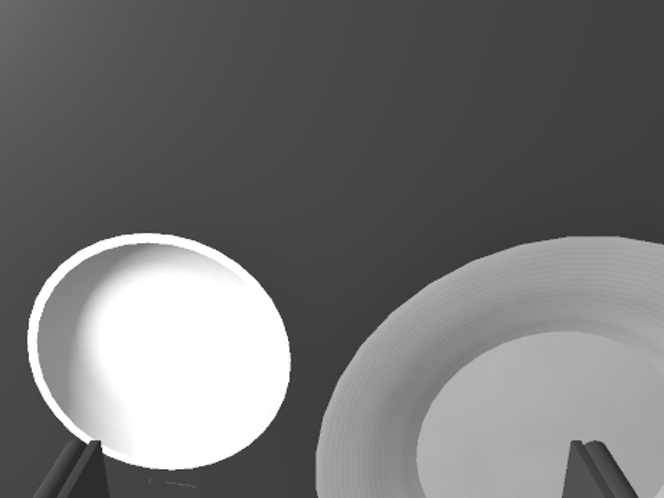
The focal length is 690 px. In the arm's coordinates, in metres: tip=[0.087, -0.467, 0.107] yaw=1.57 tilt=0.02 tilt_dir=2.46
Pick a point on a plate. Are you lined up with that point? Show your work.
Plate: at (506, 413)
Spot straight below the gripper: (332, 329)
Error right in the picture ≈ 0.063 m
Error up in the picture ≈ -0.032 m
Picture right, in the arm's axes = (cos(yaw), sin(yaw)) = (cos(1.57), sin(1.57)) = (0.001, 1.000)
Picture up, in the arm's axes = (-sin(yaw), cos(yaw)) = (-1.000, 0.001)
Move = error right × picture right + error up × picture up = 0.063 × (0.001, 1.000) + (-0.032) × (-1.000, 0.001) = (0.032, 0.063) m
Target = tip + move = (0.087, -0.467) + (0.032, 0.063) = (0.119, -0.404) m
Distance to move = √(0.032² + 0.063²) = 0.071 m
Lined up (within 0.02 m)? 0.071 ≥ 0.02, so no
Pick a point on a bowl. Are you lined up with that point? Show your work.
Bowl: at (159, 351)
Spot straight below the gripper: (332, 329)
Error right in the picture ≈ -0.060 m
Error up in the picture ≈ -0.006 m
Picture right, in the arm's axes = (cos(yaw), sin(yaw)) = (cos(1.57), sin(1.57)) = (0.001, 1.000)
Picture up, in the arm's axes = (-sin(yaw), cos(yaw)) = (-1.000, 0.001)
Move = error right × picture right + error up × picture up = -0.060 × (0.001, 1.000) + (-0.006) × (-1.000, 0.001) = (0.006, -0.060) m
Target = tip + move = (0.087, -0.467) + (0.006, -0.060) = (0.093, -0.527) m
Distance to move = √(0.006² + (-0.060)²) = 0.060 m
Lined up (within 0.02 m)? 0.060 ≥ 0.02, so no
